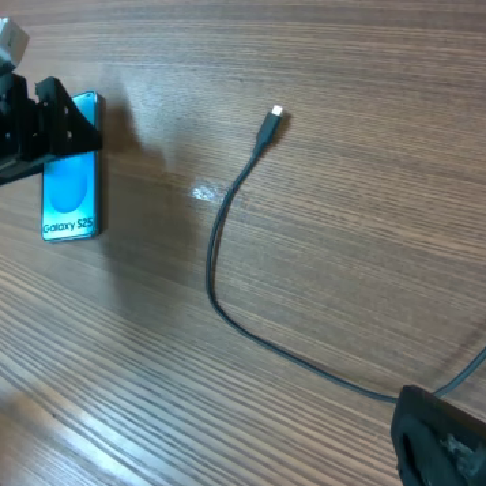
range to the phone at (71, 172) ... 42.1cm
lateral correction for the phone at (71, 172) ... left
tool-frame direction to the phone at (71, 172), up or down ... down
